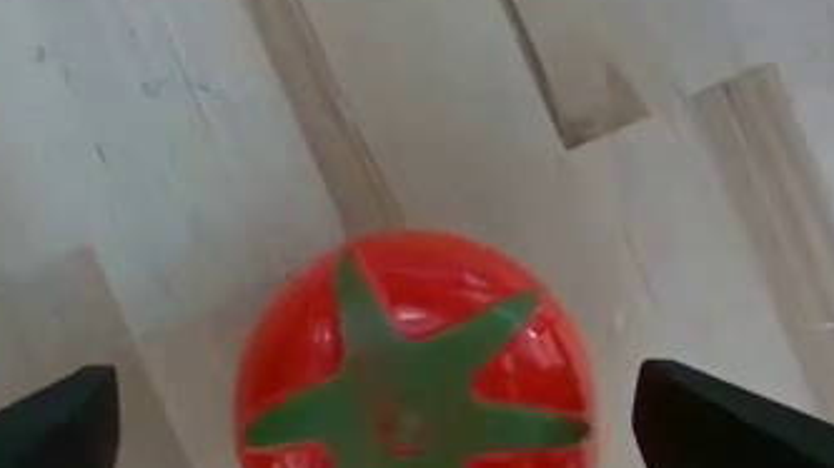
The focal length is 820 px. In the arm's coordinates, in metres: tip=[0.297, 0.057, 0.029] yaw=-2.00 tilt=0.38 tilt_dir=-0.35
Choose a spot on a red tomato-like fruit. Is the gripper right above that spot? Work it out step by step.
Red tomato-like fruit: pixel (414, 411)
Going straight down, the gripper lands at: (401, 408)
Offset right in the picture ≈ 0.001 m
Offset up in the picture ≈ 0.000 m
Picture right, in the arm's axes = (cos(yaw), sin(yaw)) = (cos(-2.00), sin(-2.00)) = (-0.416, -0.909)
Picture up, in the arm's axes = (-sin(yaw), cos(yaw)) = (0.909, -0.416)
Move = offset right × picture right + offset up × picture up = 0.001 × (-0.416, -0.909) + 0.000 × (0.909, -0.416) = (0.000, -0.001) m
New position = tip + move = (0.297, 0.057) + (0.000, -0.001) = (0.297, 0.056) m
Distance to move = √(0.000² + (-0.001)²) = 0.001 m
Lined up (within 0.02 m)? 0.001 < 0.02, so yes
